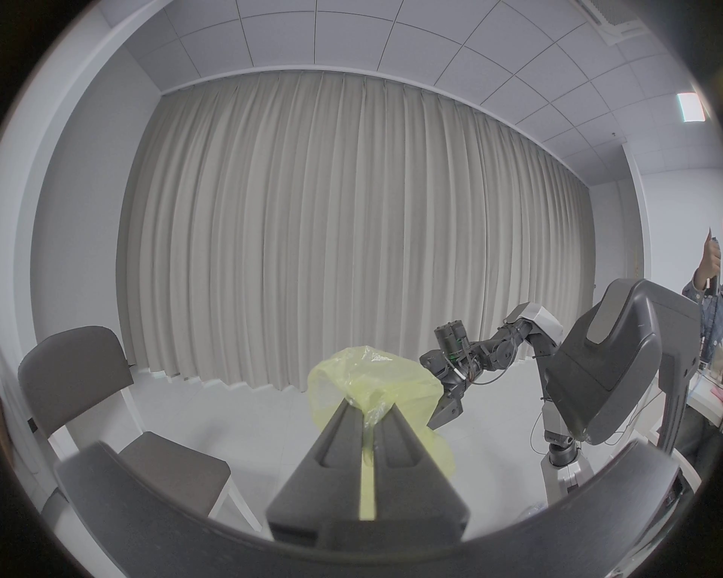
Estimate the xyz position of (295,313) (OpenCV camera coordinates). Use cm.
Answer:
(-47.0, 17.1, 134.8)

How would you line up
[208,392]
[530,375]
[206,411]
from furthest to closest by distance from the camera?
[530,375] > [208,392] > [206,411]

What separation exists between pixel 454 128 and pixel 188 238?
2.440m

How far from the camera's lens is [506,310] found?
1.552 meters

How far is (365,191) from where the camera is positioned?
1.326 meters

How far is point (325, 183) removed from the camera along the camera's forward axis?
50.96 inches

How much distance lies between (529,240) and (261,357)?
2.625m

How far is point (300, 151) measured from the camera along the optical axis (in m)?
1.261

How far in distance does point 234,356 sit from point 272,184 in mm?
1356

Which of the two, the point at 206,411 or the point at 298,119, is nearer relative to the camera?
the point at 206,411

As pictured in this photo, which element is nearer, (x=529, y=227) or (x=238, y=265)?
(x=238, y=265)

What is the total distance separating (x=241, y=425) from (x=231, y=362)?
53.7cm

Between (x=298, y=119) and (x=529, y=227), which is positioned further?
(x=529, y=227)

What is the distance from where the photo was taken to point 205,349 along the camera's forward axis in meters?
1.258

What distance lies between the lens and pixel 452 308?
1.479m

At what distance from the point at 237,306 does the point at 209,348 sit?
1.486 ft

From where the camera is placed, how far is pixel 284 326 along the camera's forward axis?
138.1cm

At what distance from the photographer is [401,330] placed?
144.4 centimetres

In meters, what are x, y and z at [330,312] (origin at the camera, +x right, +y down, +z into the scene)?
(-0.217, 0.170, 1.390)

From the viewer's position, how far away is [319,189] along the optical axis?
51.24 inches

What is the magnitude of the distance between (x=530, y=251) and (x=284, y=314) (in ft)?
7.587

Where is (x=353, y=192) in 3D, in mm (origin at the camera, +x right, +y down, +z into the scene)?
(-57, -700, 1316)

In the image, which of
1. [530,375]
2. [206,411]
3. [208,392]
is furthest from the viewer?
[530,375]
